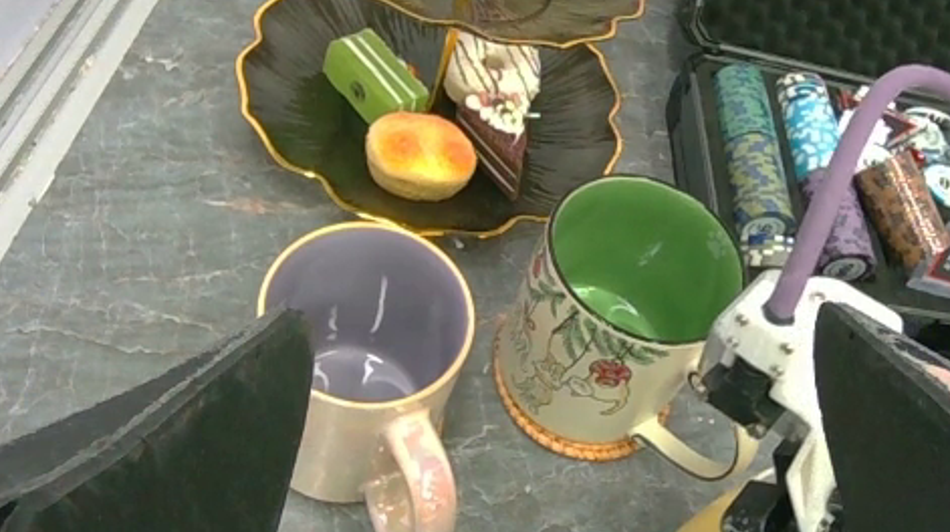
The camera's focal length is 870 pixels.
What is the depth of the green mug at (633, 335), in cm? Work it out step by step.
Physical size ≈ 15.3 cm
Endpoints: (614, 458), (658, 181)
Size in the image = √((658 - 614)² + (458 - 181)²) = 280 px
Distance = focal length × physical size / size in the image = 870 × 15.3 / 280 = 47.5 cm
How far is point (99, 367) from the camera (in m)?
0.427
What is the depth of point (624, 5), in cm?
49.4
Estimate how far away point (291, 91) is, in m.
0.543
